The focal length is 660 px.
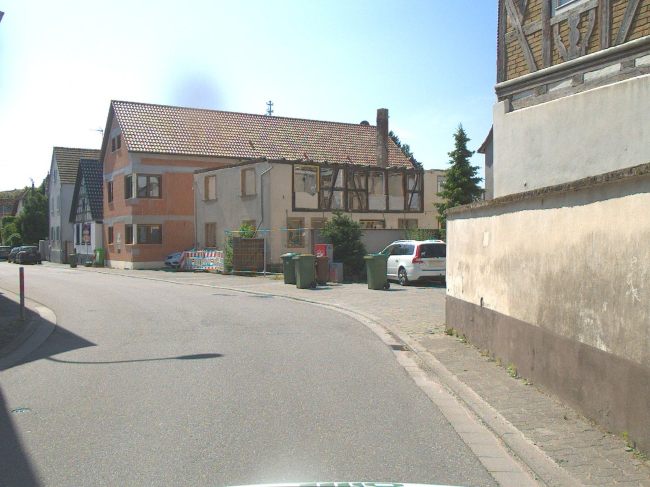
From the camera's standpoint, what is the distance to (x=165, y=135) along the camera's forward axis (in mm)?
42470

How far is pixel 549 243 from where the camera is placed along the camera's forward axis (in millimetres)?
6623

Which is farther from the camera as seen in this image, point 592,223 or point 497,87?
point 497,87

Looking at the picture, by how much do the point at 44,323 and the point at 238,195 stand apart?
21.8 meters

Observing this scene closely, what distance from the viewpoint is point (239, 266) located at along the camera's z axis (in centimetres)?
3090

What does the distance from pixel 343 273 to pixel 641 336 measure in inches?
797

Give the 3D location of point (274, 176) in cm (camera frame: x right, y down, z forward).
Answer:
(-244, -310, 3188)

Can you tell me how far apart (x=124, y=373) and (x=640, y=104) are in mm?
7216

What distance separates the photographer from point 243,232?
3283 cm

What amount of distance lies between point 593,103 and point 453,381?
452 centimetres

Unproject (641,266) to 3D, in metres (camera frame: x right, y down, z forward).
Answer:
(2.29, 0.16, 4.77)

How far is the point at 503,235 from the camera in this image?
8.12 meters

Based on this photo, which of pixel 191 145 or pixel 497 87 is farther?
pixel 191 145

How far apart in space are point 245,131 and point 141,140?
8.06 meters

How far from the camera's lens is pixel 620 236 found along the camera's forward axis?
5108mm

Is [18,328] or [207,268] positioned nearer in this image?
[18,328]

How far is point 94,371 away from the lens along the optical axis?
7801mm

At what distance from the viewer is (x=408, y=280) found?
2238cm

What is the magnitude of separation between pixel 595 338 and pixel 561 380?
83cm

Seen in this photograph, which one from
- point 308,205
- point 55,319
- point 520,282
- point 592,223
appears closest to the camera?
point 592,223

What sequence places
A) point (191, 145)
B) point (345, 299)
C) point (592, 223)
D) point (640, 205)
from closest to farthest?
point (640, 205), point (592, 223), point (345, 299), point (191, 145)

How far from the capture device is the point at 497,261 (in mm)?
8312

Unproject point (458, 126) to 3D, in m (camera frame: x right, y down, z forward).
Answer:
(5.68, -4.79, 28.05)
